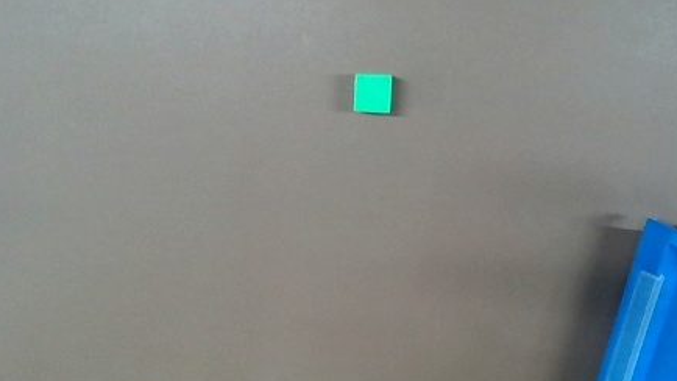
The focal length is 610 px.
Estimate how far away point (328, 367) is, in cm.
63.6
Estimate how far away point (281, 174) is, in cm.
59.5
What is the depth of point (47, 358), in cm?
65.7
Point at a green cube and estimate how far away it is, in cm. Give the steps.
Pixel: (375, 96)
Edge pixels: (353, 94), (393, 94)
Size in the image = 393 - 353 = 40 px
Real size: about 3.8 cm
Distance from the camera = focal length * real size / size in the image = 610 * 3.8 / 40 = 58.0 cm
